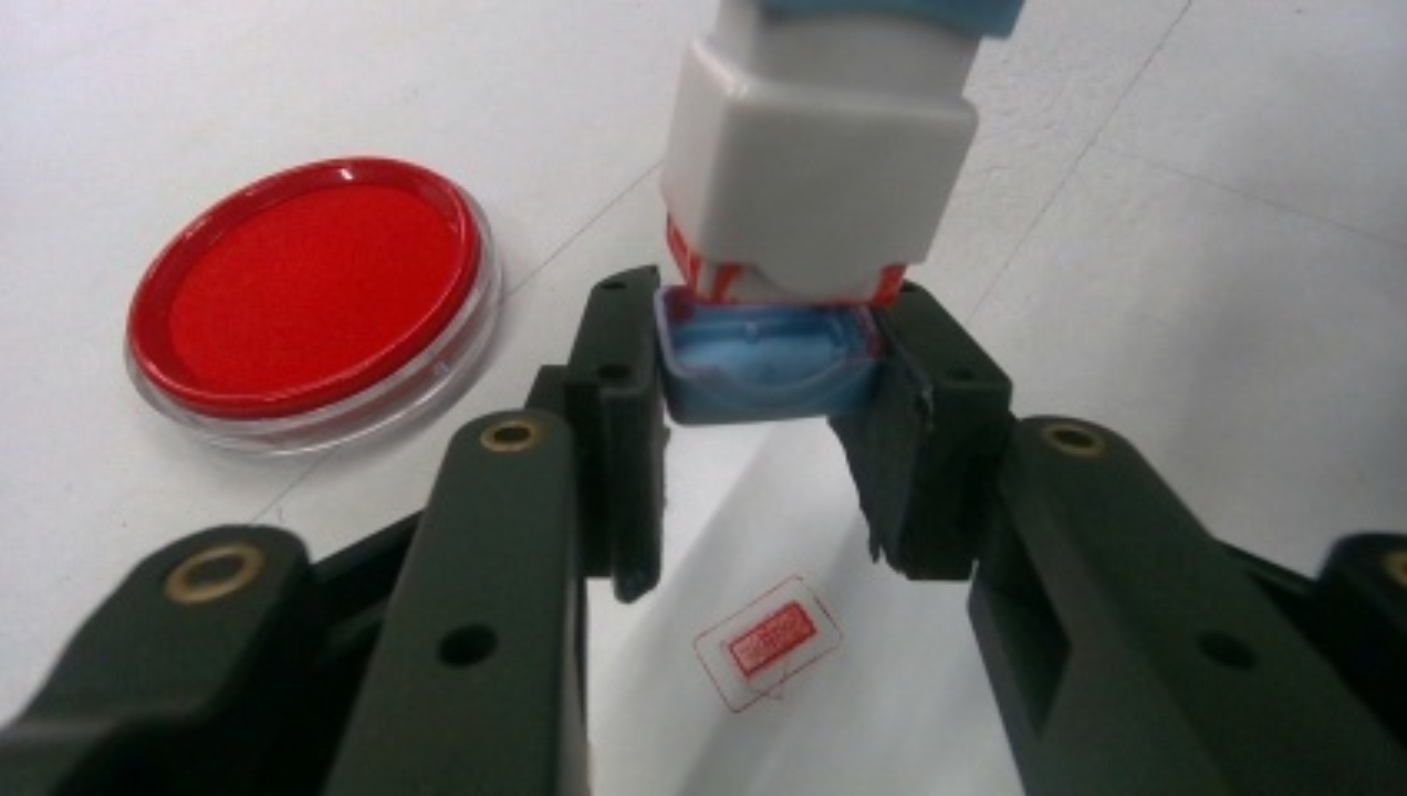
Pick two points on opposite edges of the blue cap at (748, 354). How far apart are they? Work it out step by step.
Physical span ≈ 2.4 cm
Endpoints: (662, 354), (877, 354)
Span in pixels = 877 - 662 = 215 px
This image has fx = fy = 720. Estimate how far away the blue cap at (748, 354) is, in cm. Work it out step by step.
Distance from the camera = focal length × physical span / span in pixels = 720 × 2.4 / 215 = 8.0 cm
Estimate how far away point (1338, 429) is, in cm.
13.6
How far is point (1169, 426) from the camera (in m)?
0.14
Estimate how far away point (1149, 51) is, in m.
0.21
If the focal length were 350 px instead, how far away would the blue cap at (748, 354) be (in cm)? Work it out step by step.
Distance from the camera = focal length × physical span / span in pixels = 350 × 2.4 / 215 = 3.9 cm
